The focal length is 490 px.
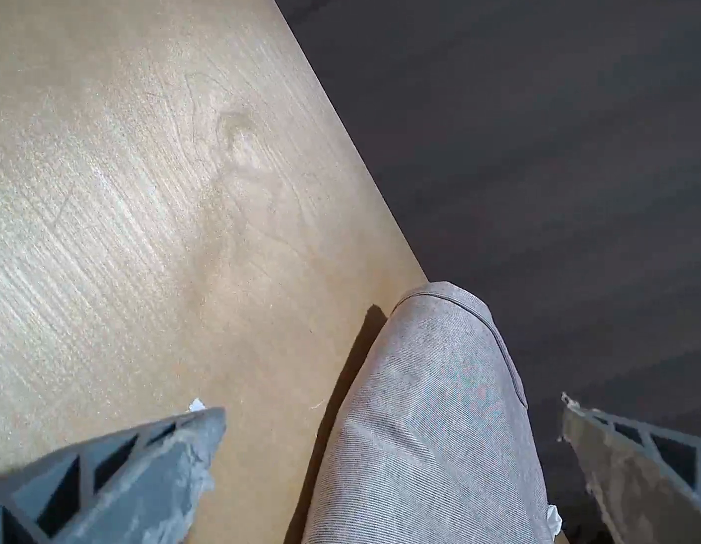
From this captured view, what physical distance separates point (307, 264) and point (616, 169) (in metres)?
0.82

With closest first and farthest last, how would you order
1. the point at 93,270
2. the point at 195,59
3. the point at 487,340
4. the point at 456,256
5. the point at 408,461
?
the point at 93,270 → the point at 408,461 → the point at 195,59 → the point at 487,340 → the point at 456,256

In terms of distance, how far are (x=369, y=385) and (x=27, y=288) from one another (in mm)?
191

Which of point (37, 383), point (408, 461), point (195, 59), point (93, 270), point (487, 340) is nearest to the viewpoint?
point (37, 383)

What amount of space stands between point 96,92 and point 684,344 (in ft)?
4.00

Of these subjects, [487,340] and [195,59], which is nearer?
[195,59]

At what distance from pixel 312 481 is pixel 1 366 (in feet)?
0.55

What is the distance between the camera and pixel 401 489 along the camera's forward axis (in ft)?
0.82

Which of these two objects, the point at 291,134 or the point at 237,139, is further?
the point at 291,134

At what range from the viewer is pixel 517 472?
1.109ft

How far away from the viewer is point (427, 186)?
103.1cm

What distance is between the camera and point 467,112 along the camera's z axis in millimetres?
940

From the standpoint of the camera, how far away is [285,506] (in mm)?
241

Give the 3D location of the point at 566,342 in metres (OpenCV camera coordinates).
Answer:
(0.511, 0.167, 1.099)

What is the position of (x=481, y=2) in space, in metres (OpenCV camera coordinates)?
(0.234, -0.500, 0.846)

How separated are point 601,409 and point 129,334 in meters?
1.24

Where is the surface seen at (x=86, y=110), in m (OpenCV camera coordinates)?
(-0.124, -0.075, 0.223)

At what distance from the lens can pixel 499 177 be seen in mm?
978

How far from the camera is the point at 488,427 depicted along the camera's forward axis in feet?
1.07

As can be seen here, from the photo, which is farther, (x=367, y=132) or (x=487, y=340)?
(x=367, y=132)

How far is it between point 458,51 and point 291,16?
34.1 cm

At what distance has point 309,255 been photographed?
1.135 ft

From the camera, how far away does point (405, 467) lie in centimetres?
26.2
